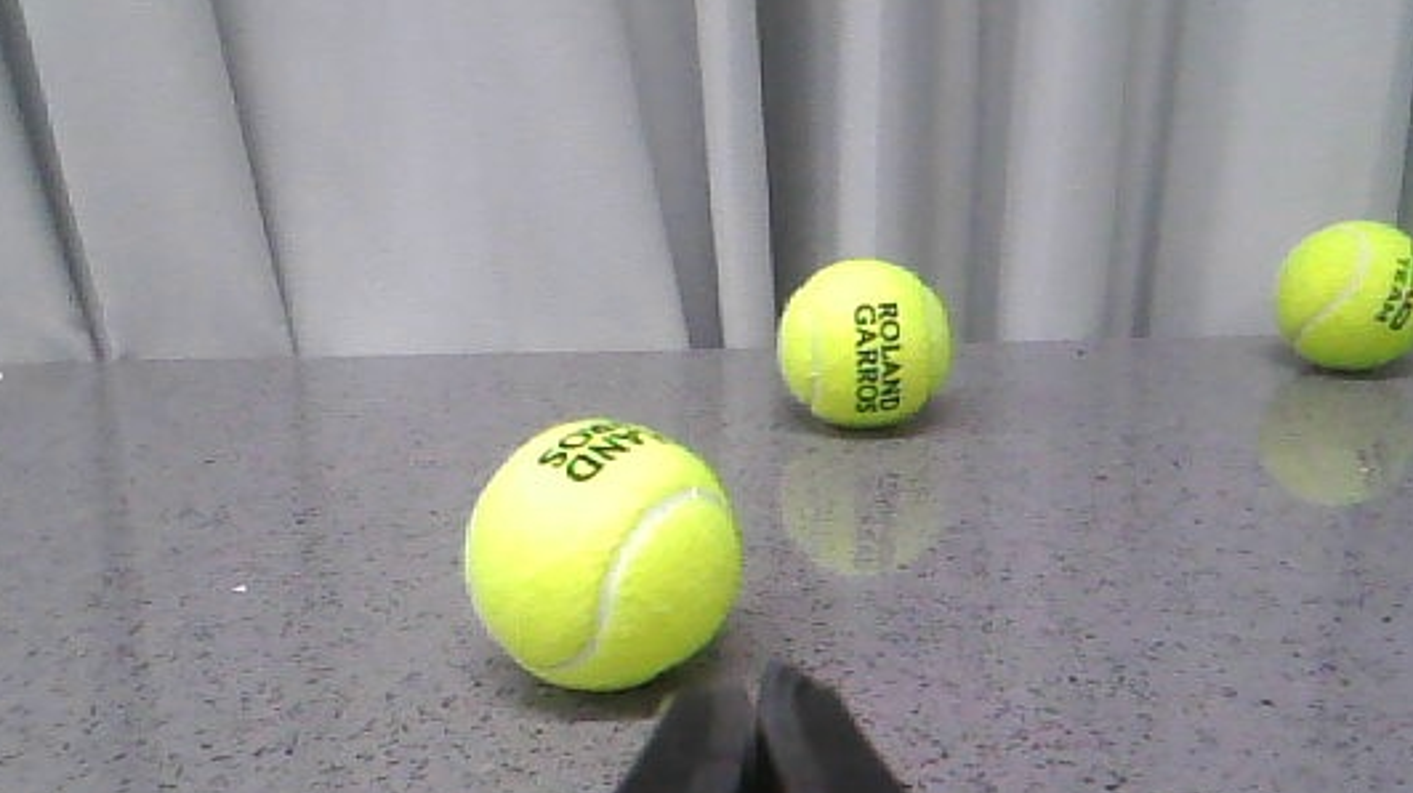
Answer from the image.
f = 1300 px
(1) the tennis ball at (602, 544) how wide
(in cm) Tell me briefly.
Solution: Just about 6.6 cm.
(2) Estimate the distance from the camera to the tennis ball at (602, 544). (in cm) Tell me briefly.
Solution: Approximately 30.0 cm.
